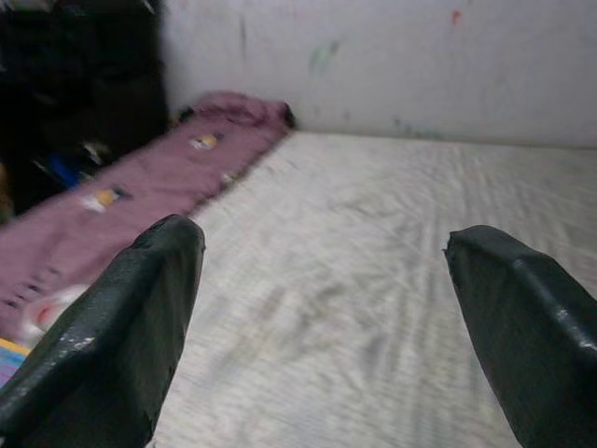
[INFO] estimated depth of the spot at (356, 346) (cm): 56.2
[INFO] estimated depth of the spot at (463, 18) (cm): 109.2
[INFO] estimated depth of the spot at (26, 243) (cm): 83.3
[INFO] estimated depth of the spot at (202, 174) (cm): 107.0
